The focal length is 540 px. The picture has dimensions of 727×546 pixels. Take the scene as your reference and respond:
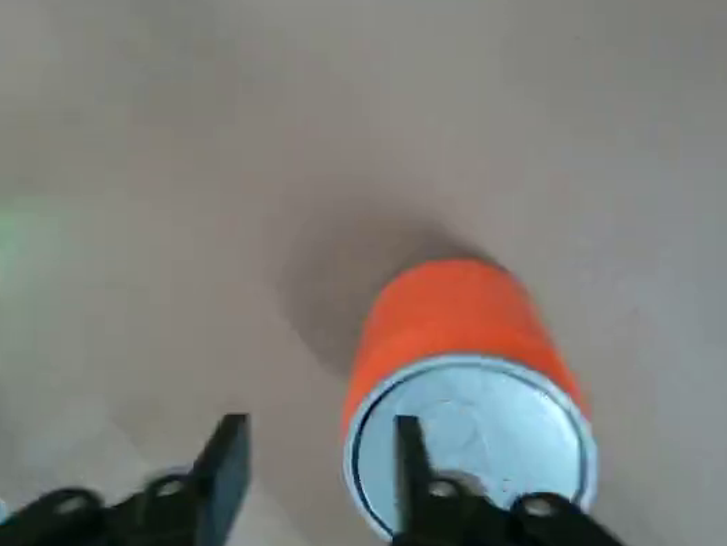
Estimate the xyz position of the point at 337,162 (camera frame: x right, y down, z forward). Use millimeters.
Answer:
(-24, -103, 501)

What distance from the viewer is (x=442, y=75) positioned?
470mm

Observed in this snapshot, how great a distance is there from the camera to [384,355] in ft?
1.188

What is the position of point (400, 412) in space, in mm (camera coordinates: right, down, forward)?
(23, 90, 346)

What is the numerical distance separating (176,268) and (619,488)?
50.9 cm

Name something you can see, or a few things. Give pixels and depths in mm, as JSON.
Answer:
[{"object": "bin", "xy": [459, 331], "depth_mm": 353}]

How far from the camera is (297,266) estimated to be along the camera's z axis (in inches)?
21.00

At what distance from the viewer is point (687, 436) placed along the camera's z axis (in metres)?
0.532

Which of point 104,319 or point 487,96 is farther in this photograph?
point 104,319

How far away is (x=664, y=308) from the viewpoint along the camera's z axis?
0.504 meters

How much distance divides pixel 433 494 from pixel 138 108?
0.501 metres

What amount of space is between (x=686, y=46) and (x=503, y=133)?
0.520ft

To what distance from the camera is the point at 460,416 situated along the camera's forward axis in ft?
1.111

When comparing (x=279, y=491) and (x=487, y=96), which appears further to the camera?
(x=279, y=491)

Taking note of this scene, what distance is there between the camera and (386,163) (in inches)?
19.54

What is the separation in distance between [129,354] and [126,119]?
25.1cm

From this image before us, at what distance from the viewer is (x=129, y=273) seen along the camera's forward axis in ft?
1.825

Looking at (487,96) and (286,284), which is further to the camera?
(286,284)
